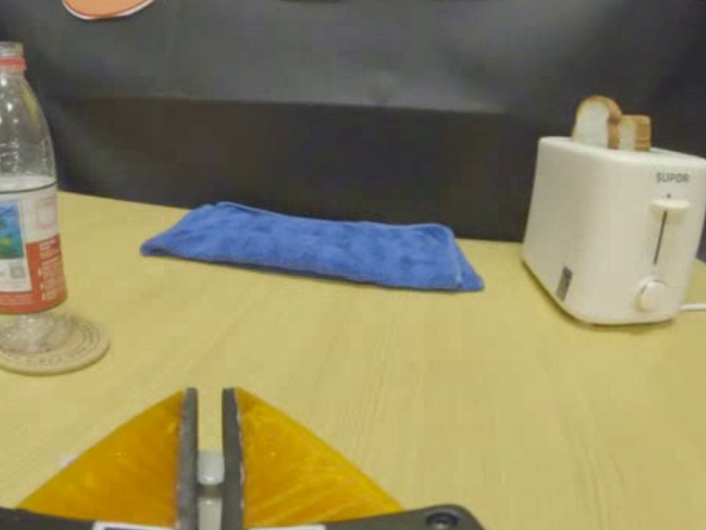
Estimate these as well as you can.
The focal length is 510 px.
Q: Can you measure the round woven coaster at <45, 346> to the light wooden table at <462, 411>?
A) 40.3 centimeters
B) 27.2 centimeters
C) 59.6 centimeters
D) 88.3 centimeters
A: B
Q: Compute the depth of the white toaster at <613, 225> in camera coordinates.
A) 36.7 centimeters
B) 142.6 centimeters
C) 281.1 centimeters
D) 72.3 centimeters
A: A
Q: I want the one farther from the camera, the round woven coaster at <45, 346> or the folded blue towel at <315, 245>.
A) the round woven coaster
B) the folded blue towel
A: B
